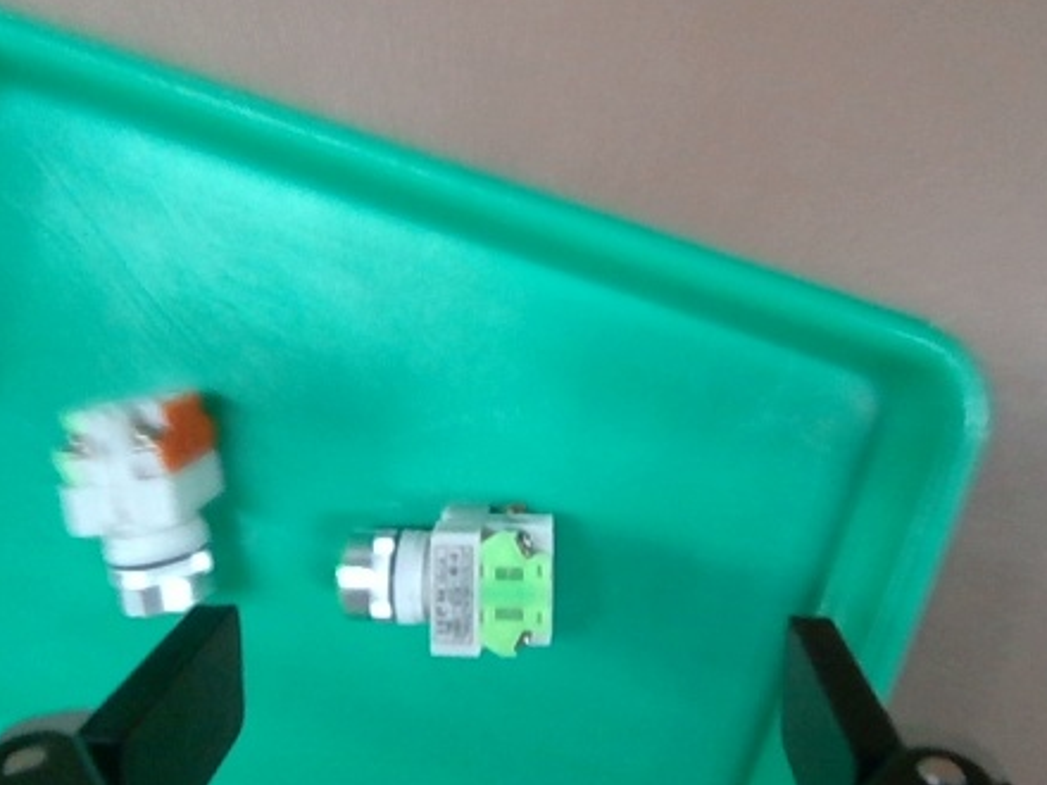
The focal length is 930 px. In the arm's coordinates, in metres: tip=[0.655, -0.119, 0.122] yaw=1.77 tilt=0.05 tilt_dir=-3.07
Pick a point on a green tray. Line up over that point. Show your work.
Green tray: pixel (70, 220)
Where the gripper would land: (534, 521)
Gap right in the image ≈ -0.141 m
Gap up in the image ≈ 0.090 m
Image right, in the arm's axes = (cos(yaw), sin(yaw)) = (cos(1.77), sin(1.77)) = (-0.198, 0.980)
Image up, in the arm's axes = (-sin(yaw), cos(yaw)) = (-0.980, -0.198)
Move = gap right * image right + gap up * image up = -0.141 * (-0.198, 0.980) + 0.090 * (-0.980, -0.198) = (-0.060, -0.156) m
New position = tip + move = (0.655, -0.119) + (-0.060, -0.156) = (0.595, -0.275) m
Length of the move = sqrt((-0.060)^2 + (-0.156)^2) = 0.167 m
Lined up already (within 0.02 m)? 0.167 >= 0.02, so no
